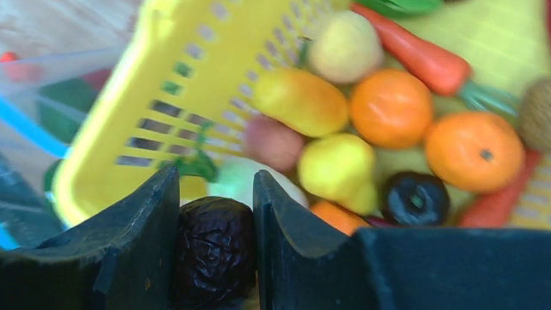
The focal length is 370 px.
How wide is the orange near (391,101) from the gripper's point of view (mm)? Just the number.
75
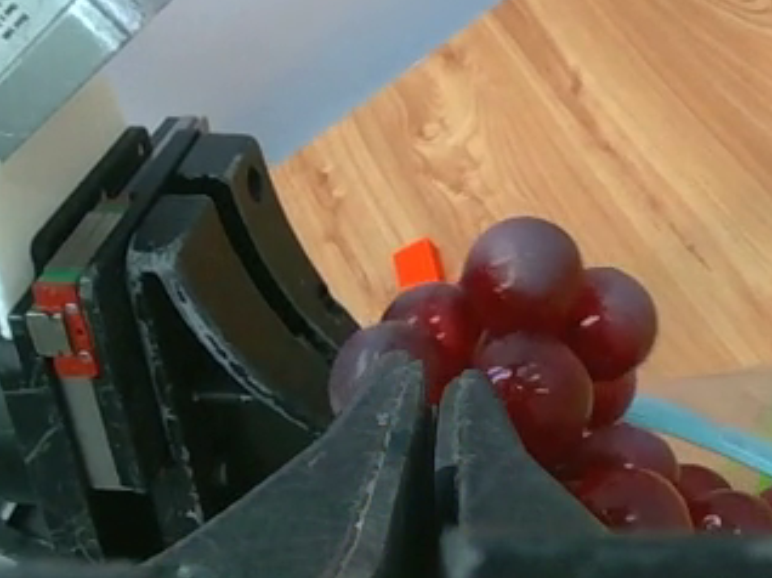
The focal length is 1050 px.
How wide is the red fruit near (612,329) from the gripper's point of view (mm)? Just the number.
15
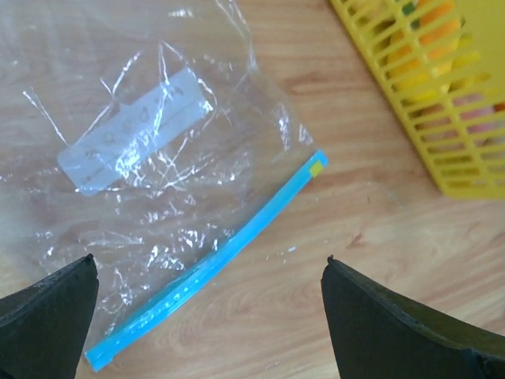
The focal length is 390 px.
How wide is the white printed label near (103,157) from the gripper's point of view (mm)? Just the number.
40
